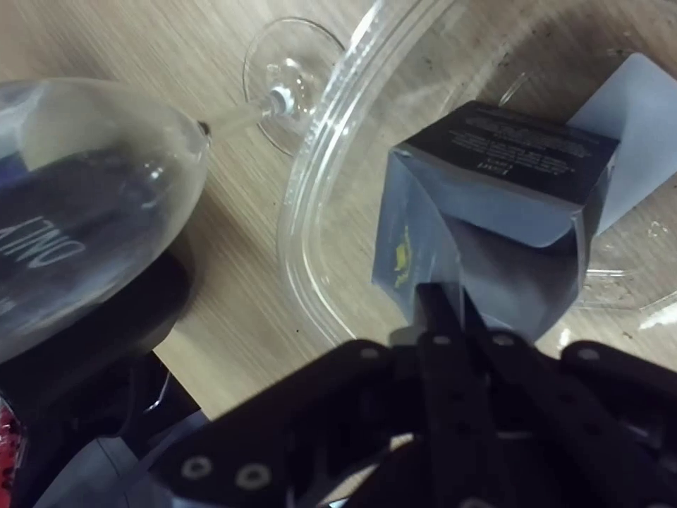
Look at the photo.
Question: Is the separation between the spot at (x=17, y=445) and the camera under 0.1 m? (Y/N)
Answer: N

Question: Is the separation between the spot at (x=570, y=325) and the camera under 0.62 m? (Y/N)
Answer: Y

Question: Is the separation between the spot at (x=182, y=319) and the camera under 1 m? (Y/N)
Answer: Y

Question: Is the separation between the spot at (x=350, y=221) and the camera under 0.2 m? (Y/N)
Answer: N

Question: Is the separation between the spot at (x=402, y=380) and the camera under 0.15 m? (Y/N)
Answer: Y

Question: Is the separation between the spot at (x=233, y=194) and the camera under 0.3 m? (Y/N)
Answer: N

